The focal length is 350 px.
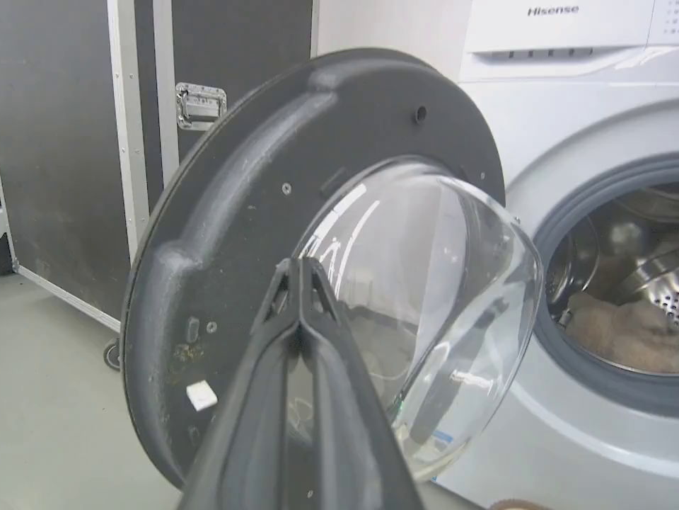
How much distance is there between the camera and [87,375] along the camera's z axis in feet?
2.966

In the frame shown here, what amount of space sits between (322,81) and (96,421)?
3.078 ft

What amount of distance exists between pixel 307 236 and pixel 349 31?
117.4 centimetres

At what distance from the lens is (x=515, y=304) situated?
0.333 metres

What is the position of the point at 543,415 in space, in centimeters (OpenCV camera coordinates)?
(31.0, 24.5, 55.3)

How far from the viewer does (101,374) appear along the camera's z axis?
36.00 inches

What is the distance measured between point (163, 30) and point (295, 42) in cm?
50.7

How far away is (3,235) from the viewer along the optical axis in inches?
51.40

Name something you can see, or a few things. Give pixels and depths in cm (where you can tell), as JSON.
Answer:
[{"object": "door", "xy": [221, 234], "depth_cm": 20.9}, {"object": "machine", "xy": [561, 85], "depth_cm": 45.3}, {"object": "brand lettering", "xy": [552, 11]}, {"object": "black case", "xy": [59, 141], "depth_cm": 82.0}]

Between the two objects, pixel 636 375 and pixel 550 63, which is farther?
pixel 636 375

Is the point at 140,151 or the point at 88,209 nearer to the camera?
the point at 140,151

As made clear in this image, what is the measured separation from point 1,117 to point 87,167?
1.947ft

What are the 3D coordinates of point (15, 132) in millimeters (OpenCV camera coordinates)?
(-1010, -385, 945)

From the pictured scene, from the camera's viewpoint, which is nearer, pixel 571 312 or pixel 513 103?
pixel 513 103

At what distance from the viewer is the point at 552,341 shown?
53.4cm

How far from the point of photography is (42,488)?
1.970ft

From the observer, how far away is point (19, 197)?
102.6cm

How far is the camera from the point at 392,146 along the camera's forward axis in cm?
28.6
